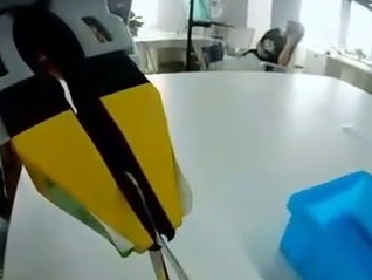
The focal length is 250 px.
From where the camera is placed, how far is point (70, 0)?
0.336 feet

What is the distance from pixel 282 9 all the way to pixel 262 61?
7.175 feet

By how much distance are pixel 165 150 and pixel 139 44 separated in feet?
7.038

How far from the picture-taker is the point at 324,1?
11.971 feet

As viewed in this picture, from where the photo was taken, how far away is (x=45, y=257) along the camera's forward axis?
0.164 meters

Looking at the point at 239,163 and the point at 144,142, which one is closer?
the point at 144,142

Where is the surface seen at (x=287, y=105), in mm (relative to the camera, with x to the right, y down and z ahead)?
(227, -82, 526)

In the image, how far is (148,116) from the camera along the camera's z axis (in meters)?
0.078

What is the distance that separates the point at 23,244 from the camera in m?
0.173

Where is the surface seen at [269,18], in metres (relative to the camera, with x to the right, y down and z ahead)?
(1.323, -2.010, 3.508)

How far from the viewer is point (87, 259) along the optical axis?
0.552 ft

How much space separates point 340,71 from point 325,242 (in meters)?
3.211

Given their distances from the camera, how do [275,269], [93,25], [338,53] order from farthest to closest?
[338,53] → [275,269] → [93,25]

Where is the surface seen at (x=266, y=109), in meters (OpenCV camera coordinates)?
(0.163, -0.066, 0.489)

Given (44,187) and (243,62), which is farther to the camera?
(243,62)

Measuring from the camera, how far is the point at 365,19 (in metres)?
3.868

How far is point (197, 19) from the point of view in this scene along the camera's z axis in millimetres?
1761

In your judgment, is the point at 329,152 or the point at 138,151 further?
the point at 329,152

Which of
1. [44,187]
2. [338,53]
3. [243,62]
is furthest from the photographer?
[338,53]

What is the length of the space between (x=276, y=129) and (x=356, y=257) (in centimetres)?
26.4

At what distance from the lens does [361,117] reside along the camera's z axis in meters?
0.533

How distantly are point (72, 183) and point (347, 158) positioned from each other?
15.38 inches

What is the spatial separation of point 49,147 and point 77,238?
0.522 feet
